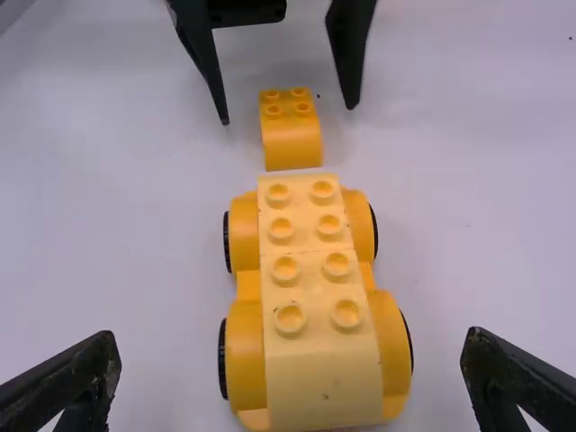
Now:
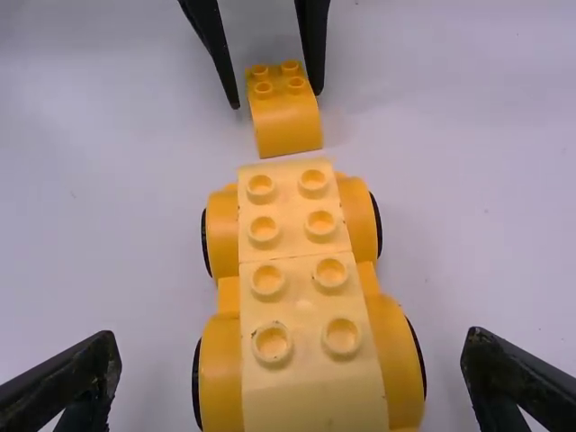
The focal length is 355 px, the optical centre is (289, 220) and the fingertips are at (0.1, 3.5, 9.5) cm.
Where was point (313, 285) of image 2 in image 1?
[322, 274]
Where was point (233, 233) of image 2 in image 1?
[253, 232]
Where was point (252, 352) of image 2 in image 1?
[273, 325]
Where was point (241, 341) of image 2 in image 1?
[263, 318]
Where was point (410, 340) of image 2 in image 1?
[402, 325]
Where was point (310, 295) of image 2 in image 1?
[320, 282]
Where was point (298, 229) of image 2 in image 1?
[310, 229]
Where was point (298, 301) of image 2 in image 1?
[310, 287]
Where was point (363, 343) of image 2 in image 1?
[363, 319]
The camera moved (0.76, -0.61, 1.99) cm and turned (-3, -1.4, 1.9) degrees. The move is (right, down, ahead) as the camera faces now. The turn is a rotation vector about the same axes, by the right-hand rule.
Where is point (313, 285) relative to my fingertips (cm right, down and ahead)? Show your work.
Match in image 1: (322, 274)
Lens distortion: small
Corrected for the turn = (322, 274) rotated by (3, 1.4, -1.9) degrees = (332, 254)
Parallax in y = 254 - 285 = -31 px
Pixels from centre = 254 - 220 = 34 px
Depth = (focal length * move down - pixels from centre * move ahead) / parallax = (355 * (-0.61) - 34 * 1.99) / (-31) = (-216.55 - 67.66) / (-31) = -284.21 / (-31) = 9.2 cm
Right of the camera = (x - centre x) * depth / focal length = (313 - 289) * 9.2 / 355 = 0.6 cm
Down from the camera = (y - centre y) * depth / focal length = (285 - 220) * 9.2 / 355 = 1.7 cm
Offset = (right, down, depth) - fingertips = (0.6, 1.7, 9.2) - (0.1, 3.5, 9.5) = (0.5, -1.8, -0.3) cm
If I closed now, would that point be between the fingertips? maybe
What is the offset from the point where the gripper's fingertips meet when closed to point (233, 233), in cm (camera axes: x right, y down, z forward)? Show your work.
Match in image 1: (253, 232)
Lens distortion: small
Corrected for the turn = (253, 232) rotated by (3, 1.4, -1.9) degrees = (262, 214)
Parallax in x = 262 - 233 = 29 px
Pixels from centre = 262 - 289 = -27 px
Depth = (focal length * move right - pixels from centre * move ahead) / parallax = (355 * 0.76 - (-27) * 1.99) / 29 = (269.8 - (-53.73)) / 29 = 323.53 / 29 = 11.2 cm
Right of the camera = (x - centre x) * depth / focal length = (233 - 289) * 11.2 / 355 = -1.8 cm
Down from the camera = (y - centre y) * depth / focal length = (233 - 220) * 11.2 / 355 = 0.4 cm
Offset = (right, down, depth) - fingertips = (-1.8, 0.4, 11.2) - (0.1, 3.5, 9.5) = (-1.9, -3.1, 1.7) cm
If I closed now, would that point be between the fingertips? no
